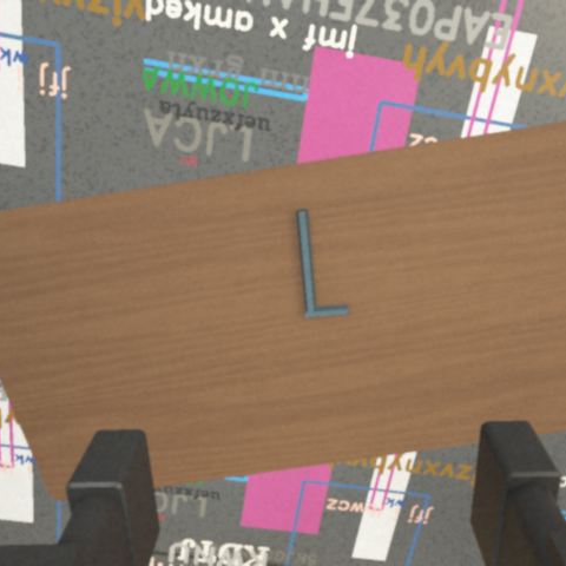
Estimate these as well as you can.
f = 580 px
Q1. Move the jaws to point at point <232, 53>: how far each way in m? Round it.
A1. left 0.04 m, then up 0.07 m

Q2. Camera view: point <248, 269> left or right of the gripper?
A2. left

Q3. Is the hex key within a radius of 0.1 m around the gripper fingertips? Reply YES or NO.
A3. NO

